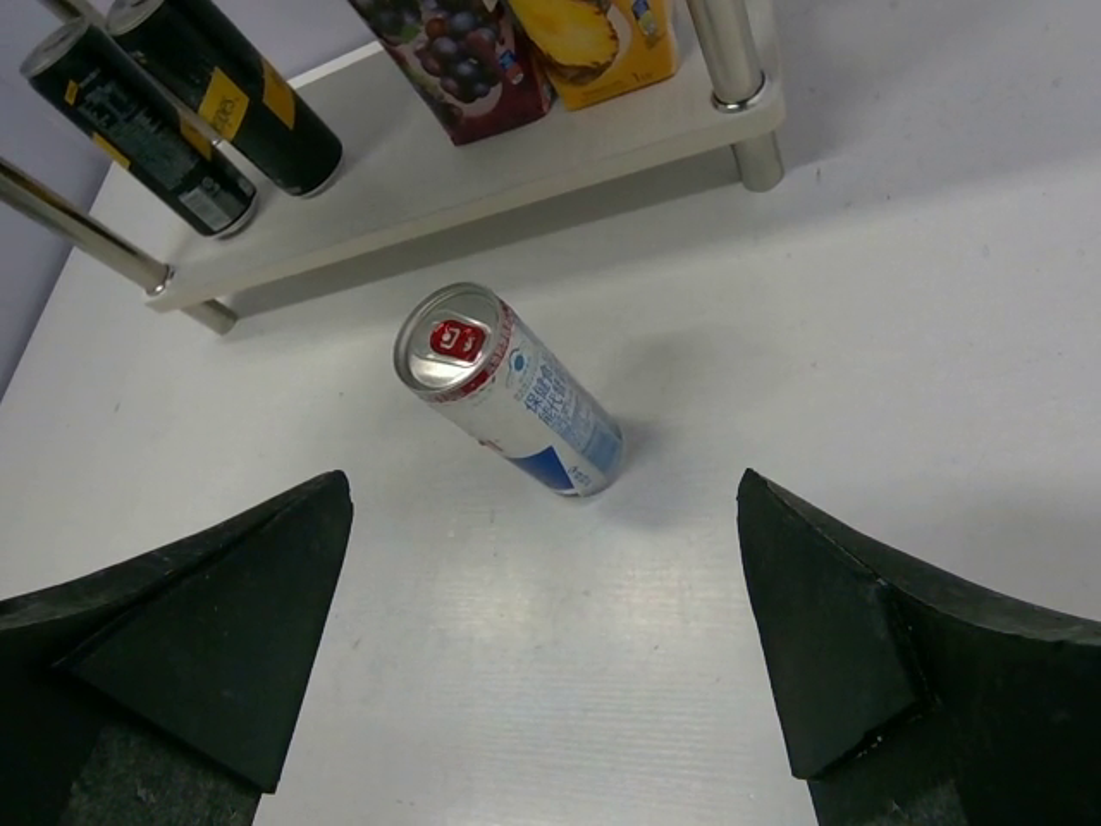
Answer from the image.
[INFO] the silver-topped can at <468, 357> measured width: 48 millimeters
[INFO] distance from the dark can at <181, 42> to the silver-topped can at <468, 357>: 288 millimeters
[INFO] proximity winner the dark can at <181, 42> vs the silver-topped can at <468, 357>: the silver-topped can
